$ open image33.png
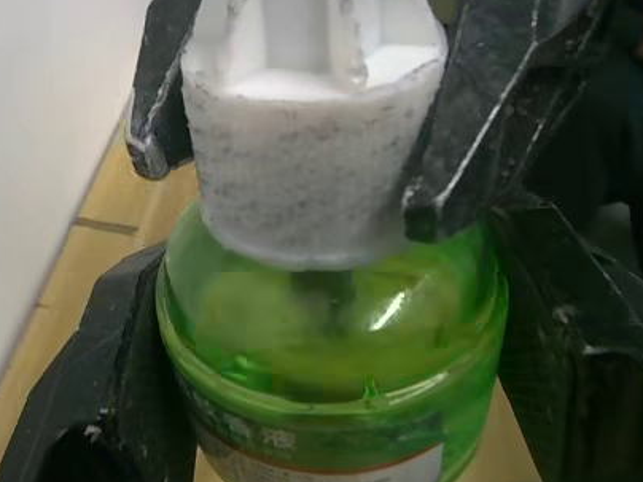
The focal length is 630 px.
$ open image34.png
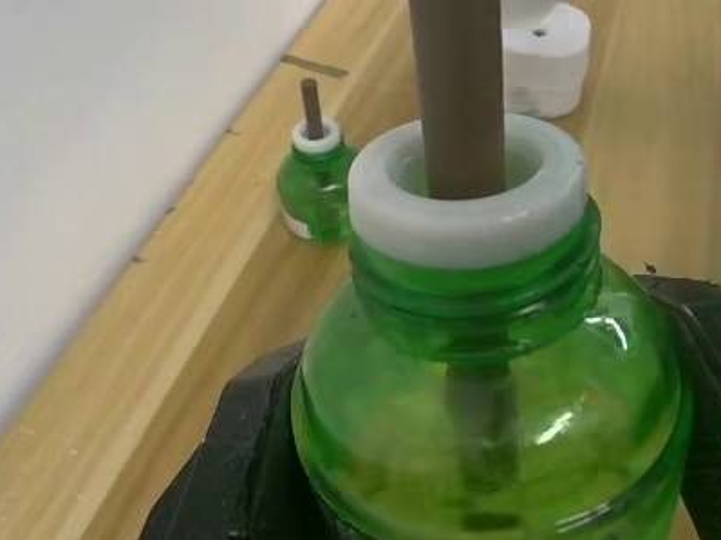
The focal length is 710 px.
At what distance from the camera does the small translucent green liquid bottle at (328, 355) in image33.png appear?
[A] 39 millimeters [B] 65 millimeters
B
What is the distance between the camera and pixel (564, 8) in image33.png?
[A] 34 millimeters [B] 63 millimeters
B
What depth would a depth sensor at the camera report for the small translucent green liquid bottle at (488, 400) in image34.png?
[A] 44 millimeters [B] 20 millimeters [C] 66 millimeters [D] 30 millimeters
C
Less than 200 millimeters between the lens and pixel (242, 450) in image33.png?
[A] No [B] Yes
B
